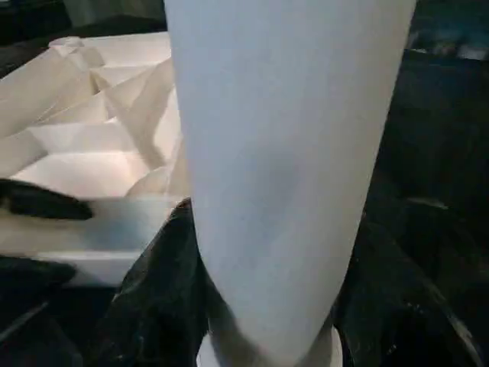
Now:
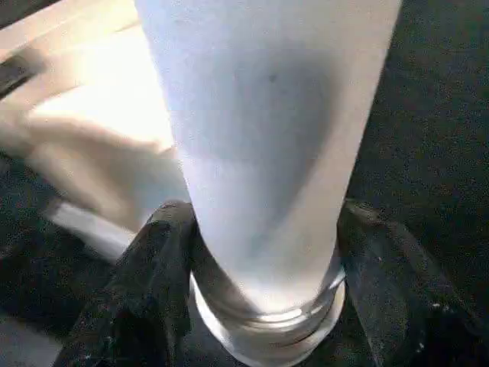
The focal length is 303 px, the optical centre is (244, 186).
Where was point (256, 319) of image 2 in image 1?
out of view
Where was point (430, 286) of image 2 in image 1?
on the gripper
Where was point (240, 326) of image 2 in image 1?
out of view
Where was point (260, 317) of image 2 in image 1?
out of view
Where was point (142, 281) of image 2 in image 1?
on the gripper
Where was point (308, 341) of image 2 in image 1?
out of view
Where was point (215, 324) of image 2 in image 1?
out of view
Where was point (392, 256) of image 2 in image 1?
on the gripper
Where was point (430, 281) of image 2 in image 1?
on the gripper
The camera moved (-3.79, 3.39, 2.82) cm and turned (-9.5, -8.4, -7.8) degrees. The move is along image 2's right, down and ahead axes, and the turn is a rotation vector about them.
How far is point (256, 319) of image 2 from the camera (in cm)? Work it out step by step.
Same point in image 1: out of view, so can't triangulate
Depth by eye ≈ 9.4 cm
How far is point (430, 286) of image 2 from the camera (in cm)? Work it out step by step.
Same point in image 1: it moves with the camera, so can't triangulate
Depth by eye ≈ 6.0 cm
